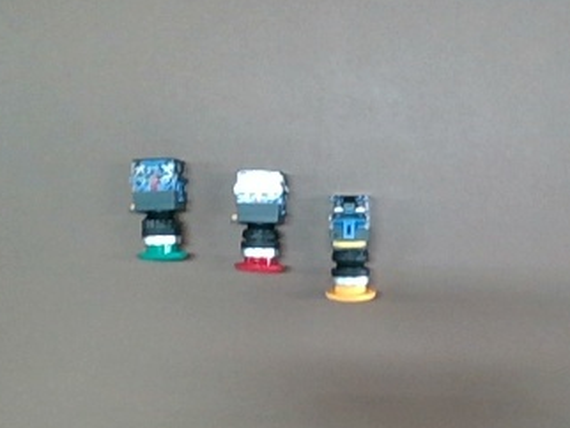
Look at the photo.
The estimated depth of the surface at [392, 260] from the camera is 21.1 inches.
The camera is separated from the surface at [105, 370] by 22.9 inches.
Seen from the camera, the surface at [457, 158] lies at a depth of 20.6 inches.
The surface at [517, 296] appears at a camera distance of 20.5 inches.
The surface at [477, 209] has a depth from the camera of 20.6 inches.
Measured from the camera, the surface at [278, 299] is 21.8 inches away.
